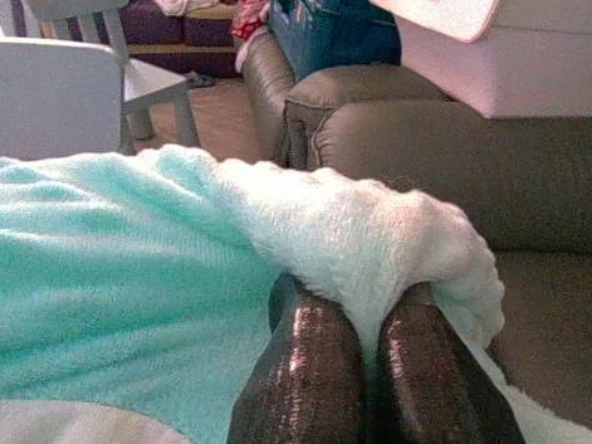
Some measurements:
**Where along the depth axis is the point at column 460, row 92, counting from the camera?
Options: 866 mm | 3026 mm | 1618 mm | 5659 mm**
866 mm

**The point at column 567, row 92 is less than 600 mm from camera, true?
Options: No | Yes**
No

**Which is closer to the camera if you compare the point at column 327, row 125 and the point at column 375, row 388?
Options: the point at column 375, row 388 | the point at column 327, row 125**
the point at column 375, row 388

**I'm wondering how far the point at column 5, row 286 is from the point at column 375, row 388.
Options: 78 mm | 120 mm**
78 mm

